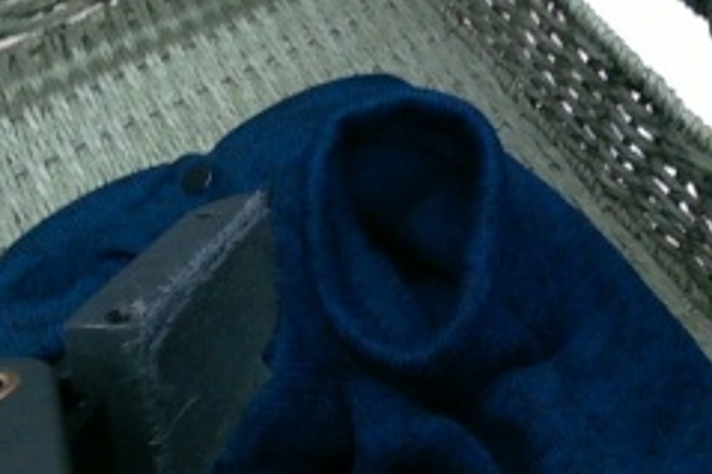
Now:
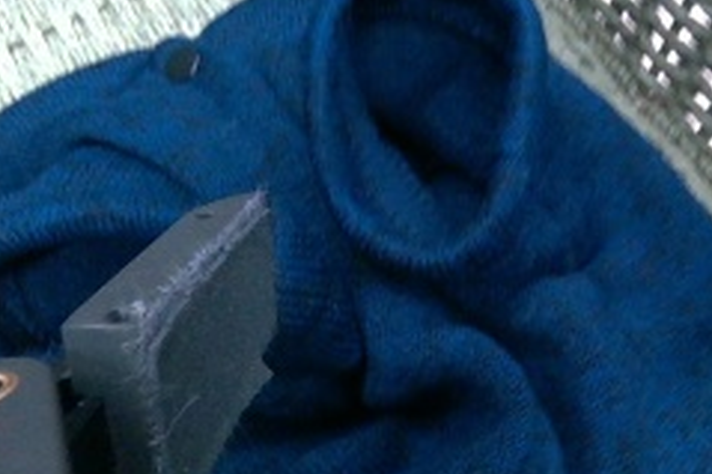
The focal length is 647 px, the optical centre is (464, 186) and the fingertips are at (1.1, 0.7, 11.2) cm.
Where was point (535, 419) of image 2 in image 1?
out of view
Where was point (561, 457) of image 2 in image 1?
out of view
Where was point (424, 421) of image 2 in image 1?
out of view
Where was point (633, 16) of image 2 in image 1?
[592, 129]
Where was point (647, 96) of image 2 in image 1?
[611, 196]
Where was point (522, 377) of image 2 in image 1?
[489, 460]
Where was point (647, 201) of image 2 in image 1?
[607, 294]
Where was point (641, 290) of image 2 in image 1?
[603, 377]
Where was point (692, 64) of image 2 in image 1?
[643, 172]
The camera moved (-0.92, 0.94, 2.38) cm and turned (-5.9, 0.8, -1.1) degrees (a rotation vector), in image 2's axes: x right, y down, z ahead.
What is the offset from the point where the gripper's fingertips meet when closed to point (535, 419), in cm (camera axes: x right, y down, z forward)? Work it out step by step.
In image 1: out of view, so can't triangulate
Estimated depth ≈ 12.9 cm
Right of the camera = (x - centre x) · depth / focal length = (535 - 464) · 12.9 / 647 = 1.4 cm
Down from the camera = (y - centre y) · depth / focal length = (419 - 186) · 12.9 / 647 = 4.6 cm
Offset = (right, down, depth) - fingertips = (1.4, 4.6, 12.9) - (1.1, 0.7, 11.2) = (0.3, 3.9, 1.7) cm
Between the fingers? no
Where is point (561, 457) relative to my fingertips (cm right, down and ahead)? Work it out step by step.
In image 1: out of view, so can't triangulate
Estimated depth ≈ 13.1 cm
Right of the camera = (x - centre x) · depth / focal length = (561 - 464) · 13.1 / 647 = 2.0 cm
Down from the camera = (y - centre y) · depth / focal length = (457 - 186) · 13.1 / 647 = 5.5 cm
Offset = (right, down, depth) - fingertips = (2.0, 5.5, 13.1) - (1.1, 0.7, 11.2) = (0.9, 4.8, 1.9) cm
Between the fingers? no
